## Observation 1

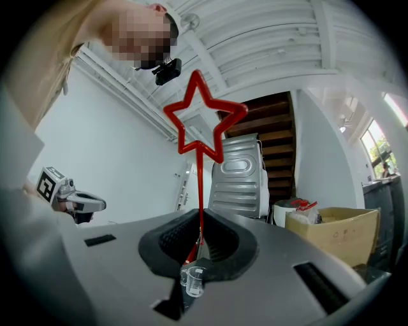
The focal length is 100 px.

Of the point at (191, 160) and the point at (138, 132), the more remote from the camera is the point at (191, 160).
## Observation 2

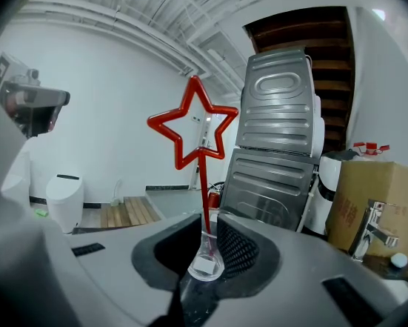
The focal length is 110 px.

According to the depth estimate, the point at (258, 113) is 0.6m from the camera.
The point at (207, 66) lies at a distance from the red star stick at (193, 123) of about 1.1m.
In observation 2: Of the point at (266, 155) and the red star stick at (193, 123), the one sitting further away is the red star stick at (193, 123).
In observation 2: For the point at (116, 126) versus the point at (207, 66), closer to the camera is the point at (116, 126).
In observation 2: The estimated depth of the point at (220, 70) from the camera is 1.5m.
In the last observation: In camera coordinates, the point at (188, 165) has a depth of 2.3m.
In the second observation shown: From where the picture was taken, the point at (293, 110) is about 0.5m away.
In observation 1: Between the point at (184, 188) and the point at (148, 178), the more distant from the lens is the point at (184, 188).
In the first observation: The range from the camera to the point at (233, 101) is 1.3m.
